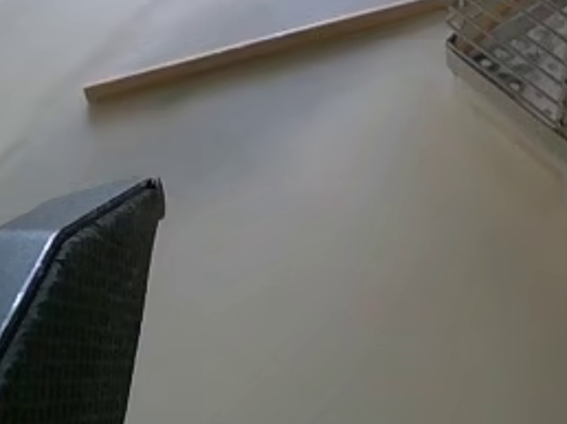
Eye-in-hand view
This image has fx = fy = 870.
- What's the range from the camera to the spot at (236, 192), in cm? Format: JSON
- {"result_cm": 34.1}
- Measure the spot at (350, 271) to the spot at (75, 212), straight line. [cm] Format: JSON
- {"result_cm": 22.8}
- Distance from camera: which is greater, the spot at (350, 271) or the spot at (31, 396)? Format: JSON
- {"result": "spot at (350, 271)"}
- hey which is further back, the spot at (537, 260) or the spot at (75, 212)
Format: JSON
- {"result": "spot at (537, 260)"}
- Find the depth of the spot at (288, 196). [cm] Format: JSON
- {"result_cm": 33.6}
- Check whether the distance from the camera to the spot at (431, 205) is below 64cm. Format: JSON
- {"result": true}
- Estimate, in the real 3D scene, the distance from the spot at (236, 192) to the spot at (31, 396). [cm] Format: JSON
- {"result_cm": 27.4}
